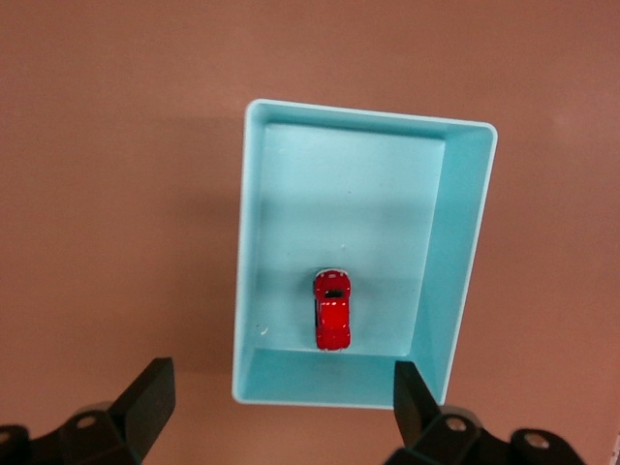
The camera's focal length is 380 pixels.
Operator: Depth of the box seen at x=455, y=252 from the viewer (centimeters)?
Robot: 41.8 cm
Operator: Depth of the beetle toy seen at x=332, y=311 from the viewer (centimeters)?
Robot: 46.1 cm
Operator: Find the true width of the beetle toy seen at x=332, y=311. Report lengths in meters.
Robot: 0.041 m
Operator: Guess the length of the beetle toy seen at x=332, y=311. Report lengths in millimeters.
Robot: 103 mm
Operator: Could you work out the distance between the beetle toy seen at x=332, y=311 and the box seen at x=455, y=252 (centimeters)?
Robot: 16.0 cm
